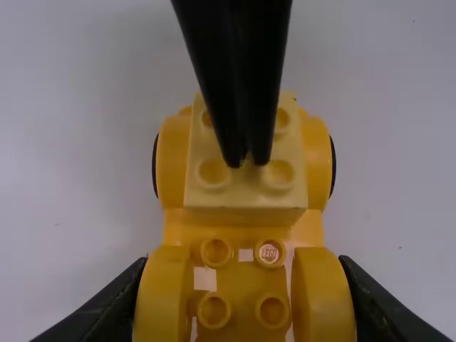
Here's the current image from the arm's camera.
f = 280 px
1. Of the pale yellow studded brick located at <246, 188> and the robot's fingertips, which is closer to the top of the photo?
the pale yellow studded brick located at <246, 188>
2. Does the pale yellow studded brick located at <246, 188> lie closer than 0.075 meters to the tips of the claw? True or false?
true
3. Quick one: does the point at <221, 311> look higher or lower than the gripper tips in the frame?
lower
